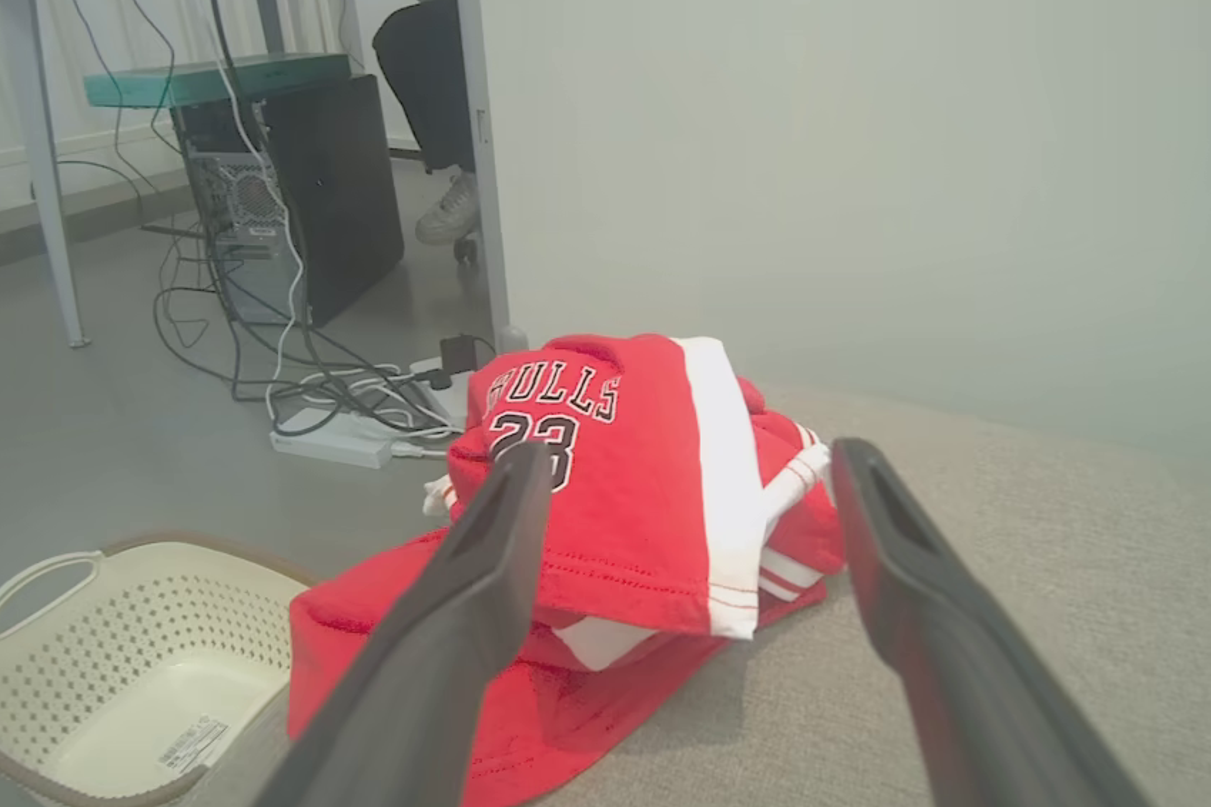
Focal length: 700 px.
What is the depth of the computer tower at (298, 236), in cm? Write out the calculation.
True size ≈ 45.3 cm
Edges: (274, 93), (314, 325)
Size in the image = √((314 − 274)² + (325 − 93)²) = 235 px
Distance from the camera = focal length × true size / size in the image = 700 × 45.3 / 235 = 134.9 cm
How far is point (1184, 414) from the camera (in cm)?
69.8
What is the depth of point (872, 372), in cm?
79.0
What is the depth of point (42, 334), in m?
1.447
